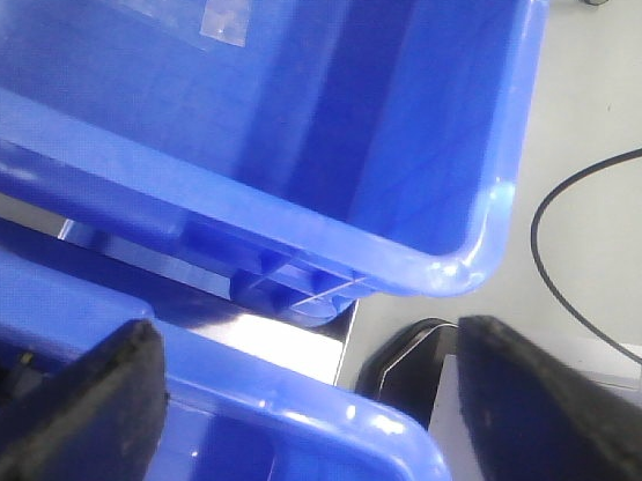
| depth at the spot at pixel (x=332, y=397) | 17.6cm. |
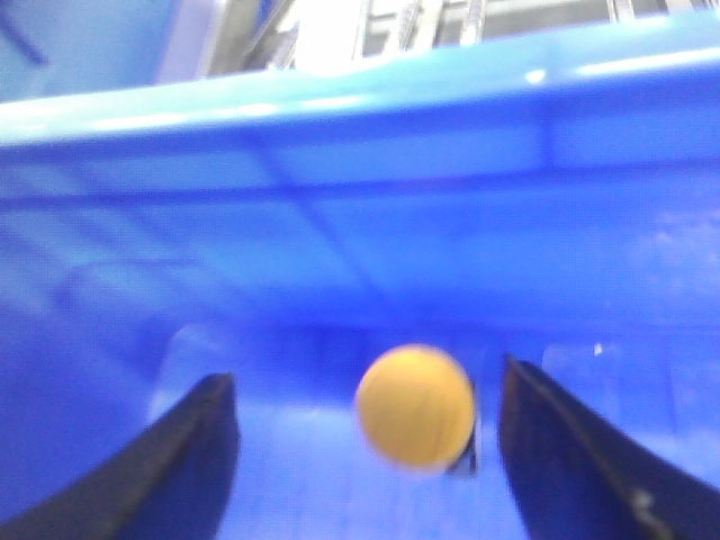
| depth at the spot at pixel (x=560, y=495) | 8.7cm. |
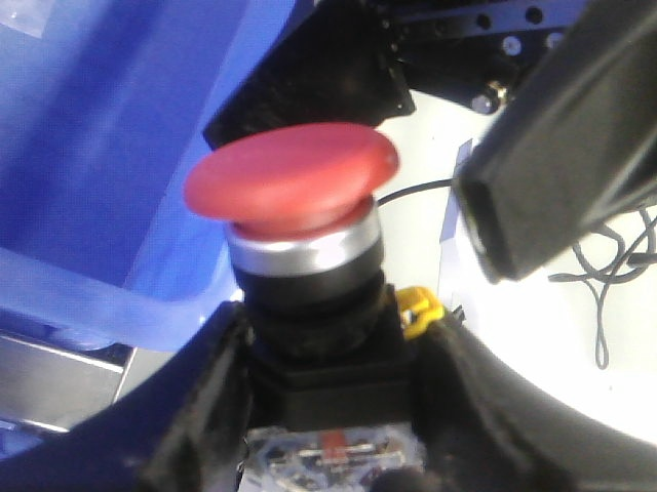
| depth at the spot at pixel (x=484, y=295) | 48.3cm. |
